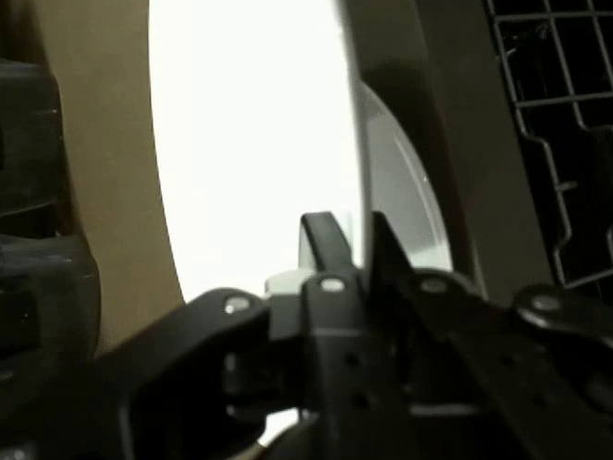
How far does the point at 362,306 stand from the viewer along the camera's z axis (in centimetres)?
12.5

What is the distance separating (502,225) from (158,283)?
307mm

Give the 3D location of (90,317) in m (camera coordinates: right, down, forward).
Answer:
(-0.207, 0.084, 0.639)

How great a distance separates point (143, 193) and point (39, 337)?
0.216m

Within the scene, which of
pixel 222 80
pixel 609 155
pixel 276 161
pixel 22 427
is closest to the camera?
pixel 22 427

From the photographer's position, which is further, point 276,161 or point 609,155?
point 609,155

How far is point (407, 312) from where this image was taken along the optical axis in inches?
5.29

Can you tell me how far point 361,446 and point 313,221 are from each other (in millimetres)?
86

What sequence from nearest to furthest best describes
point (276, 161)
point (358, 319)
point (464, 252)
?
point (358, 319) < point (276, 161) < point (464, 252)

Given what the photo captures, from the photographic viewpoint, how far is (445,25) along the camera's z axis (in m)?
0.273

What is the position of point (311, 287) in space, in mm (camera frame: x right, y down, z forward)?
(1, 11, 131)

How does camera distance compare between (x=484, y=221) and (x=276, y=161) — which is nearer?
(x=276, y=161)

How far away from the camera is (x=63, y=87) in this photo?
63.1 centimetres

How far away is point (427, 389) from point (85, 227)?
0.566 m

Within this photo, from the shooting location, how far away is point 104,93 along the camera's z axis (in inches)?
21.31

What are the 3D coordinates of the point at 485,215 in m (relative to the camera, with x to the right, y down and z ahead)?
(0.068, -0.006, 0.272)

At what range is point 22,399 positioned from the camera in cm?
67.8

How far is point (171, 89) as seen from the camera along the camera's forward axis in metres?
0.260

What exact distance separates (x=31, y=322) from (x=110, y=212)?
0.454 ft

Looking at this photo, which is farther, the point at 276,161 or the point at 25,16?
the point at 25,16

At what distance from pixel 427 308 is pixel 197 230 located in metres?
0.149

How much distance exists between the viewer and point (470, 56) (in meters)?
0.279

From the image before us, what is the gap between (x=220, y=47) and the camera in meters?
0.224
